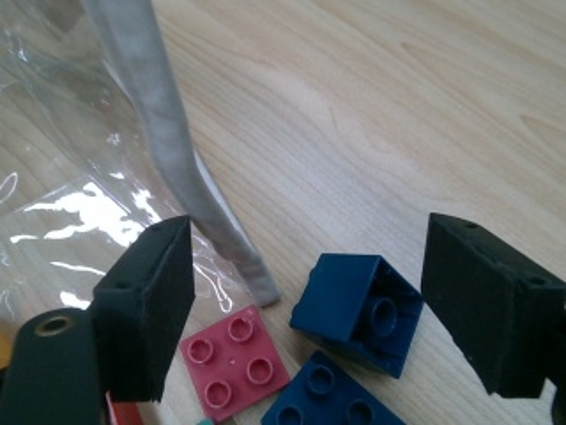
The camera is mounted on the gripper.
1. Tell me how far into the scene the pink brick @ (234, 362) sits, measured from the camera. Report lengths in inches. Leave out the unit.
5.4
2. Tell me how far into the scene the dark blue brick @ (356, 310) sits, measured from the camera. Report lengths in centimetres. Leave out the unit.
12.1
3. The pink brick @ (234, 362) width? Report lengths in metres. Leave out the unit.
0.031
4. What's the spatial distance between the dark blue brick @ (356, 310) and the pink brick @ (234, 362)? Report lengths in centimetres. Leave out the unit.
4.9
